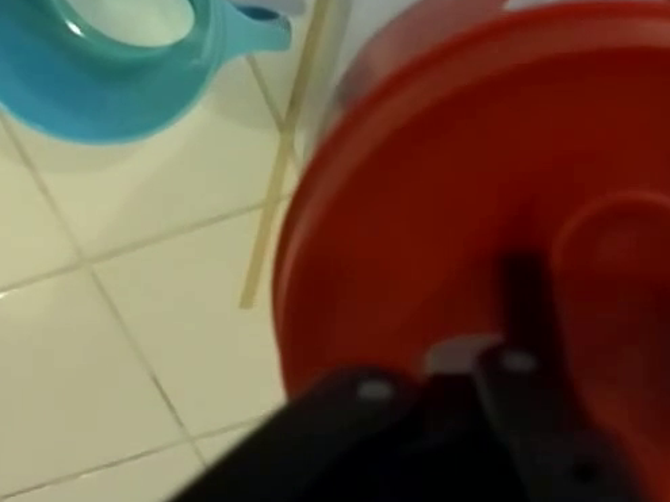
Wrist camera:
Question: checking depth order, point (x=118, y=317) or point (x=588, y=234) nearer the camera?
Answer: point (x=588, y=234)

Question: checking depth order, point (x=108, y=31) or point (x=104, y=222) nearer the camera?
Answer: point (x=108, y=31)

Question: checking depth order, point (x=356, y=119) or point (x=156, y=156) nearer the camera?
Answer: point (x=356, y=119)

Question: How far does the camera sit from point (x=140, y=320), in inches?
Answer: 19.5

Question: I'm wondering how far point (x=156, y=156) is from point (x=140, y=320). In inches, please.
Answer: 3.5

